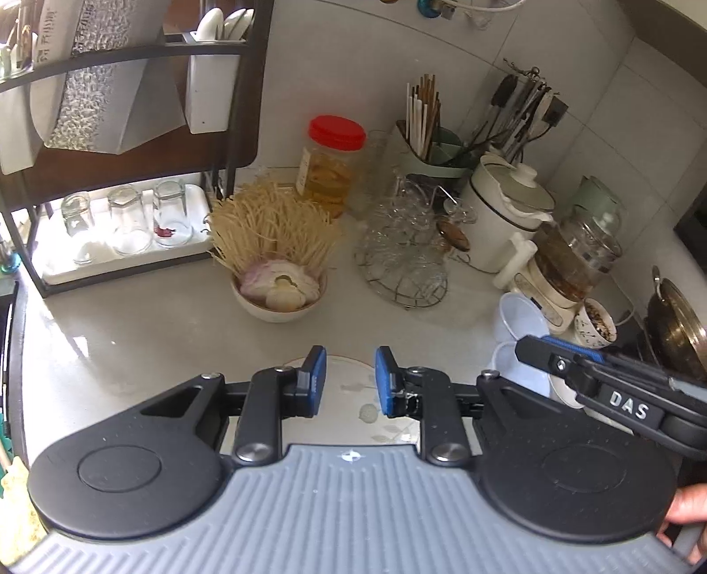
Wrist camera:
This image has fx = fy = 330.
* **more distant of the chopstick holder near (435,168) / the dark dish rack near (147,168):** chopstick holder
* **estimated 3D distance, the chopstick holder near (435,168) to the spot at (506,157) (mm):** 225
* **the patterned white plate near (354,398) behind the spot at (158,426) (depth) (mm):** 296
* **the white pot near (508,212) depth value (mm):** 536
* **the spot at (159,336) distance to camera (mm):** 344
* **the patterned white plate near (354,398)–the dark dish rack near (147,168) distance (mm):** 395
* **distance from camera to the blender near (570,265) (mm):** 553
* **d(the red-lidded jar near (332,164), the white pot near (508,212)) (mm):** 318
